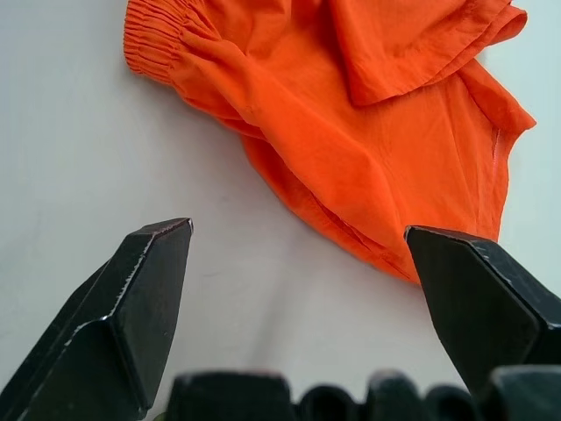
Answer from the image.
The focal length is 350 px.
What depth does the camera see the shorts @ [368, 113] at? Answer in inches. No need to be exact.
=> 9 in.
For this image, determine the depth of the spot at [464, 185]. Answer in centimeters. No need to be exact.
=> 24 cm.
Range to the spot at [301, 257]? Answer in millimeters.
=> 195 mm.
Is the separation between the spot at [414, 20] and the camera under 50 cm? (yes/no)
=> Yes.
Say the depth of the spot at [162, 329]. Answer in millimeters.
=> 75 mm.
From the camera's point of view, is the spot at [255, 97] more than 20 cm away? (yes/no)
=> No.
